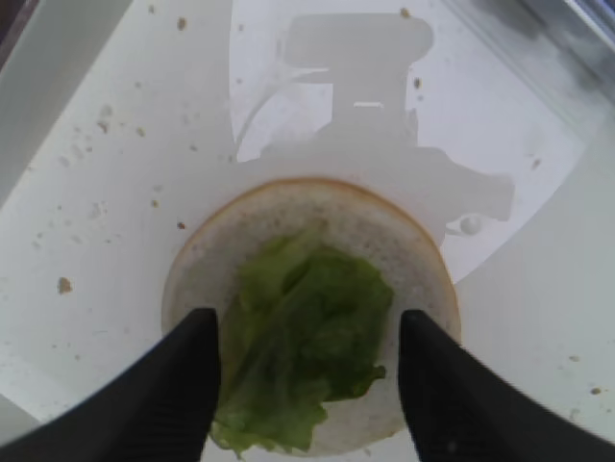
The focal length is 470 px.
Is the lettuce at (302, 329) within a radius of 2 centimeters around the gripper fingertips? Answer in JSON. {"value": true}
